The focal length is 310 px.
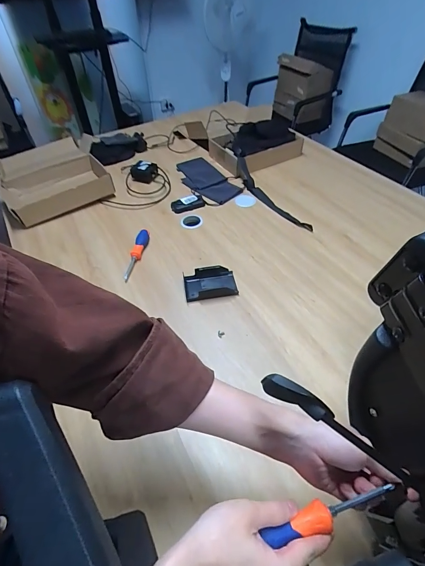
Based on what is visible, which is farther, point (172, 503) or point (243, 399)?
point (172, 503)

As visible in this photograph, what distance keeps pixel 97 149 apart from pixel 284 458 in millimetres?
1473

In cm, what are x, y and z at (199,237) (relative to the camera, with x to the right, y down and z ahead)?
(-4.0, -13.8, 95.0)

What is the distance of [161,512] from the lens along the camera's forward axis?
1.591ft

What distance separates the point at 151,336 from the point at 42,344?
0.11m

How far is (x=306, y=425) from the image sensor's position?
1.124 feet

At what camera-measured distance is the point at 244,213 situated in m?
1.01

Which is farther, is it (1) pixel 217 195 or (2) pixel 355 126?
(2) pixel 355 126

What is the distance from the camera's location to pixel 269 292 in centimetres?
78.3

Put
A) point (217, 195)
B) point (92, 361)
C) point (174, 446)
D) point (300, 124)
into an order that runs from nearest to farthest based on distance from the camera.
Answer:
point (92, 361) < point (174, 446) < point (217, 195) < point (300, 124)

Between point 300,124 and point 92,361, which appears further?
point 300,124

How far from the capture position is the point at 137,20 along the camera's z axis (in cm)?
215.4

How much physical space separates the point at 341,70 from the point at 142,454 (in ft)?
8.86

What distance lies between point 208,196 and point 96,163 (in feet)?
1.46

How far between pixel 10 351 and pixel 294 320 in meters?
0.58

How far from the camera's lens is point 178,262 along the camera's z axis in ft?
2.86

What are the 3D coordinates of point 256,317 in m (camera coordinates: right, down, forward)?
(0.103, 0.080, 0.727)

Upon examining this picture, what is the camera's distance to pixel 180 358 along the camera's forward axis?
1.140 feet

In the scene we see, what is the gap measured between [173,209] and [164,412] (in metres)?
0.80

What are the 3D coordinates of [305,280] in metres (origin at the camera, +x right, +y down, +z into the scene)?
(0.238, -0.008, 0.801)

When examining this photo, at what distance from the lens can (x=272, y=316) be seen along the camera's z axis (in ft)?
2.40

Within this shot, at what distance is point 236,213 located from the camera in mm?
1011

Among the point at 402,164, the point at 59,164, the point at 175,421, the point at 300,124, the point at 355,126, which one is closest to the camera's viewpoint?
the point at 175,421
